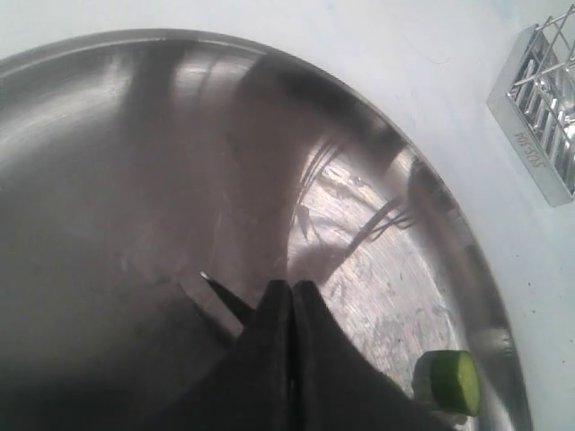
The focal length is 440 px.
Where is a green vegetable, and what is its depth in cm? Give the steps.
Location: (454, 379)
Opposite edges: (430, 382), (479, 382)
Size in pixels = 479 - 430 = 49 px
Actual size: about 2.0 cm
Distance from the camera = focal length * actual size / size in pixels = 440 * 2.0 / 49 = 18.0 cm
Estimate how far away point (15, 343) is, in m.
0.106
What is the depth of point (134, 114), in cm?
14.0
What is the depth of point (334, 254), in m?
0.177
